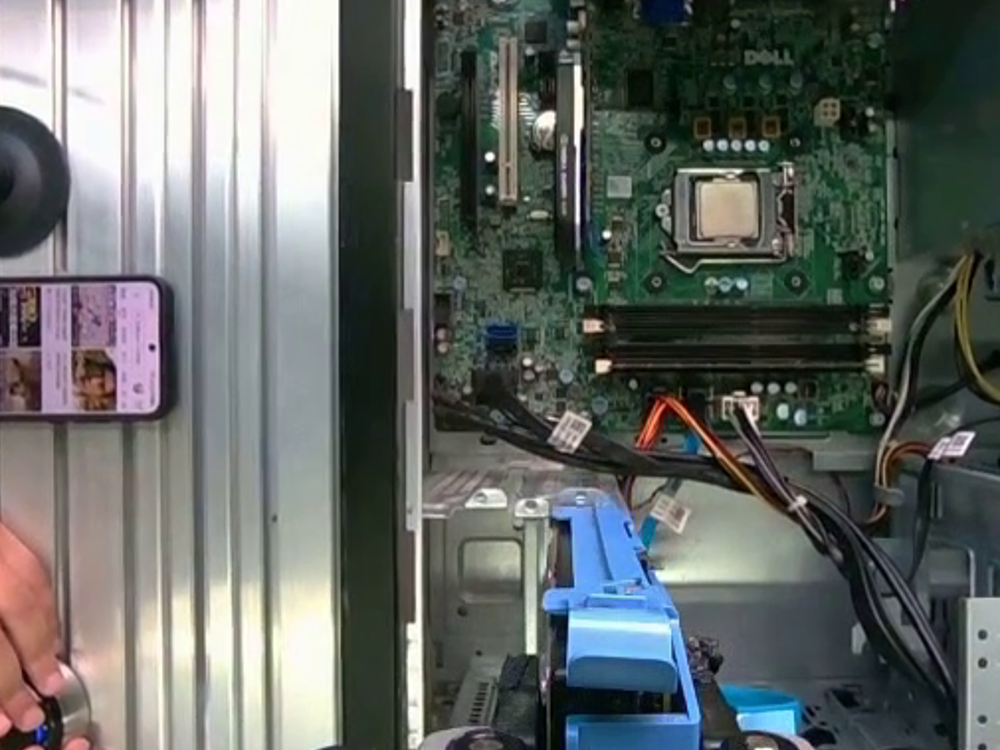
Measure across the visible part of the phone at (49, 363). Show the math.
Physical span ≈ 7.7 cm
Endpoints: (49, 278), (49, 418)
Apparent span = 418 − 278 = 140 px
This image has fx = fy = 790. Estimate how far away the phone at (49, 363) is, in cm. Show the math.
Distance from the camera = focal length × physical span ÷ apparent span = 790 × 7.7 ÷ 140 = 43.5 cm
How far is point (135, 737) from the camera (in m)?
0.444
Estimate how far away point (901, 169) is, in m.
0.419
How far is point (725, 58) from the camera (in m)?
0.419
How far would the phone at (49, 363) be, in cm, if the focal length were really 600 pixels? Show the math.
Distance from the camera = focal length × physical span ÷ apparent span = 600 × 7.7 ÷ 140 = 33.0 cm
